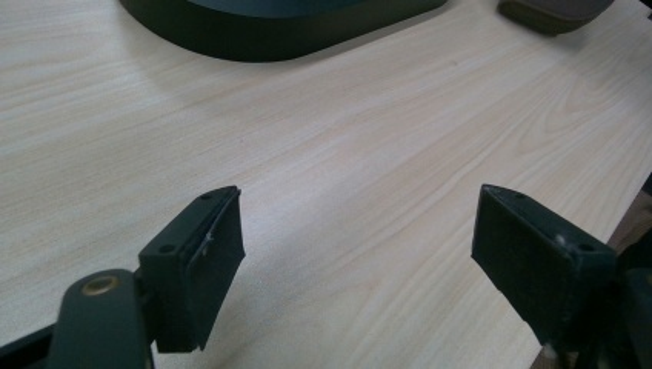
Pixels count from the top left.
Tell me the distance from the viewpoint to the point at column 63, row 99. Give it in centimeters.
Approx. 15 cm
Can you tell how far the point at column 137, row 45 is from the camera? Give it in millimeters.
Approx. 176 mm
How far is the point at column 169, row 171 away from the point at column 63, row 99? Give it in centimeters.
Approx. 6 cm
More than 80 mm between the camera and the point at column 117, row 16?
Yes
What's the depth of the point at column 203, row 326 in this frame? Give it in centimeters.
Approx. 7 cm
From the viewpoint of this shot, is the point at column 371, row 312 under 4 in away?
No
